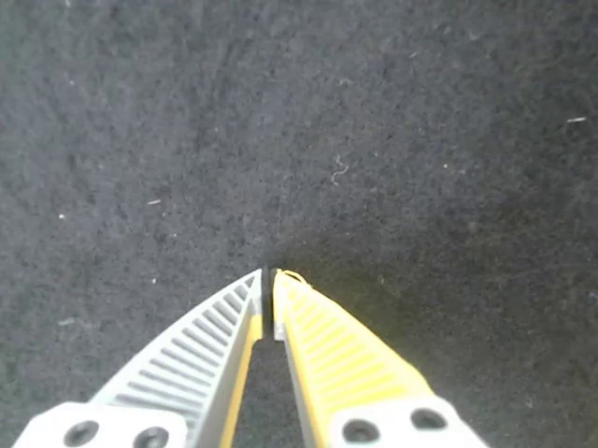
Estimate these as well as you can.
- Find the distance between the surface at (335, 98) and the surface at (377, 261).
Options: 8.8 cm | 2.6 cm | 1.4 cm | 4.8 cm
- 4.8 cm
- Between the surface at (508, 393) and the surface at (53, 404), how far is it?
Options: 14.7 cm | 32.3 cm
- 14.7 cm
- Distance of the surface at (335, 98) from the lens?
Options: 2.6 cm | 11.0 cm | 5.4 cm | 1.3 cm
- 11.0 cm
- Tell me the distance between the surface at (416, 292) and the surface at (427, 360). [cm]
- 2.4 cm
- Give me the depth of the surface at (508, 393).
Options: 13.5 cm | 28.6 cm
- 13.5 cm
- Camera distance of the surface at (427, 360)?
Options: 13.2 cm | 20.2 cm
- 13.2 cm
- what depth is the surface at (53, 404) at
Options: 6.6 cm | 14.0 cm | 29.7 cm
- 14.0 cm
- What distance is the surface at (377, 261) from the camera at?
Options: 6.9 cm | 12.3 cm
- 12.3 cm
